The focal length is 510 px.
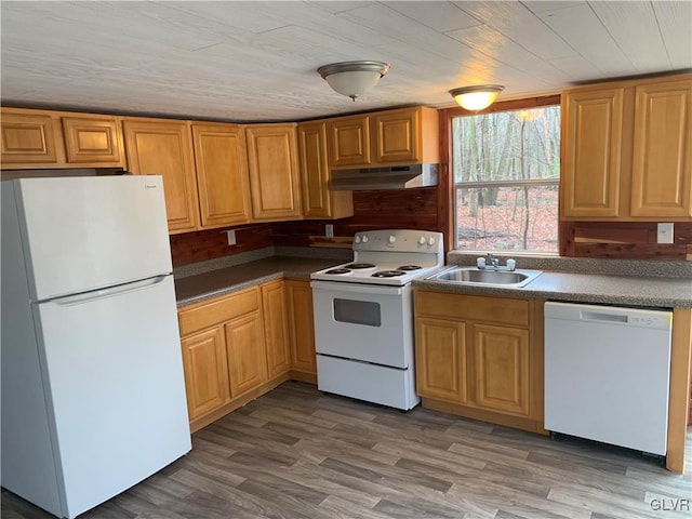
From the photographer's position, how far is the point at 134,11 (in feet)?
4.59

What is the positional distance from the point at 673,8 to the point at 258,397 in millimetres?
3308

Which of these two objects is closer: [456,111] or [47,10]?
[47,10]

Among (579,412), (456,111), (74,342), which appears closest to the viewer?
(74,342)

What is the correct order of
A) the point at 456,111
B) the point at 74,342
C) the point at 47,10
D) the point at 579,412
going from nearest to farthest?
1. the point at 47,10
2. the point at 74,342
3. the point at 579,412
4. the point at 456,111

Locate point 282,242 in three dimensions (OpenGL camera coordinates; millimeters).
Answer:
(-574, 152, -4602)

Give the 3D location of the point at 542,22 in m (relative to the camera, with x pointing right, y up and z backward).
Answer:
(0.66, 0.80, -1.71)

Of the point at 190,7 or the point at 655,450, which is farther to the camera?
the point at 655,450

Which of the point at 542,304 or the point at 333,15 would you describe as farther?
the point at 542,304

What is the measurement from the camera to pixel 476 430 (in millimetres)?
3137

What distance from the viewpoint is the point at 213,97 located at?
110 inches

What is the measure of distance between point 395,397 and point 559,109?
2.16 meters

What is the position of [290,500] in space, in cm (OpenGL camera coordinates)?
(-28, -122, -256)

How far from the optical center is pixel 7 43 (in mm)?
1622

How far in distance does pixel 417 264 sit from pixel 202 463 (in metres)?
1.96

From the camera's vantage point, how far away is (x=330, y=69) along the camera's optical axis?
85.6 inches

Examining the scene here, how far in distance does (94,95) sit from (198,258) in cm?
161

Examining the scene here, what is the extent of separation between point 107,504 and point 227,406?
1.03 meters

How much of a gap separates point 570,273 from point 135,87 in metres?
2.75

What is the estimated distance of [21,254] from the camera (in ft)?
7.32

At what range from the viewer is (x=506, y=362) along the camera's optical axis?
304cm

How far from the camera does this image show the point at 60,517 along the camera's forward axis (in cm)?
245

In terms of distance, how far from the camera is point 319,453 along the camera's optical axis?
9.77 ft
